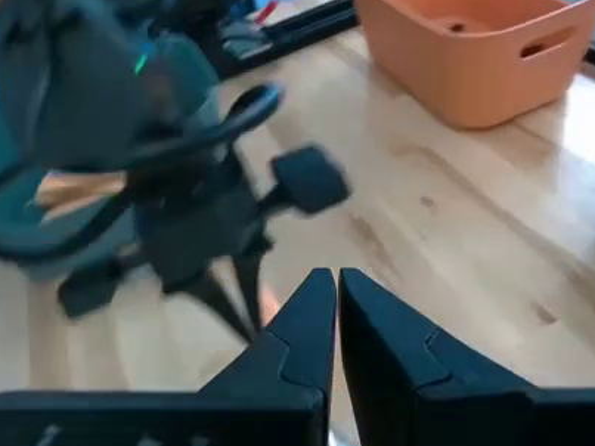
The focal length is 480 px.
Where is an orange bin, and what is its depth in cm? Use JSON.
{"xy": [476, 39], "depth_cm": 41.4}
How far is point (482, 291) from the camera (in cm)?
37.7
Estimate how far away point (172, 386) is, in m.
0.373
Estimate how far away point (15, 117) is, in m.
0.195
